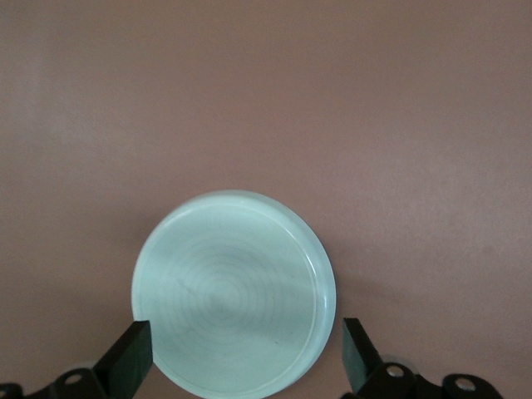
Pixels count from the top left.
Question: How far away does the plate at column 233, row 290 sit from the point where this was shot? Report lengths in centimetres.
Answer: 26.4

Question: left/right distance from the fingertips to the plate
Report lengths in centimetres.
Answer: 1.8 left

